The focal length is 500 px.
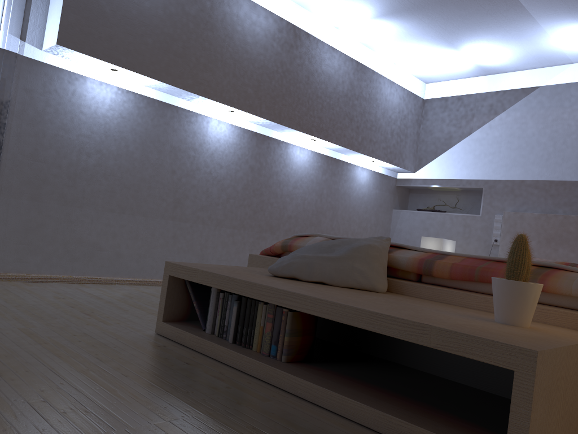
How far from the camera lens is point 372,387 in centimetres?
152

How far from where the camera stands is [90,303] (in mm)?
2586

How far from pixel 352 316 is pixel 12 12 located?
2.68 meters

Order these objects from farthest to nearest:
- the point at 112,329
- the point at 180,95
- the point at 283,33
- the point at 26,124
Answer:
the point at 283,33, the point at 180,95, the point at 26,124, the point at 112,329

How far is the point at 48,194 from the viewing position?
305 centimetres

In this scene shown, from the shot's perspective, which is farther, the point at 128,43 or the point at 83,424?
the point at 128,43

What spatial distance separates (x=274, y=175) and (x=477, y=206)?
92.2 inches

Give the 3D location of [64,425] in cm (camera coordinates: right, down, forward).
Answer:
(-49, 46, 110)

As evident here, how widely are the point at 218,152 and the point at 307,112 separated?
0.89m

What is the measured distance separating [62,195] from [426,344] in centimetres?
260

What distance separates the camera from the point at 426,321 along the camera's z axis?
1288 mm

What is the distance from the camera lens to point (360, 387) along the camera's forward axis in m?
1.50

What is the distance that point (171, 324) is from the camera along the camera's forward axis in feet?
6.75

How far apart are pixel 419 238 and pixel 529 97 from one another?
68.8 inches

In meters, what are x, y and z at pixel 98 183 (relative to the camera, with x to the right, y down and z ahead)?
(-1.24, -0.22, 3.27)

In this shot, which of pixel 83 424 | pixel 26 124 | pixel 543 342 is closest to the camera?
pixel 83 424

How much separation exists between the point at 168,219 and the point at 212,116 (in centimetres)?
87

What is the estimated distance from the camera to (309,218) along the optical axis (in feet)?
15.5

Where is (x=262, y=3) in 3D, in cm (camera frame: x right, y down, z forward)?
(-21, -164, 385)

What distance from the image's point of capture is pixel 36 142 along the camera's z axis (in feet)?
9.79

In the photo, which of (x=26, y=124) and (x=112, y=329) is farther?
(x=26, y=124)

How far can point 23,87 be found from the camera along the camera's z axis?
2918 mm

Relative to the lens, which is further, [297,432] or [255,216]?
[255,216]
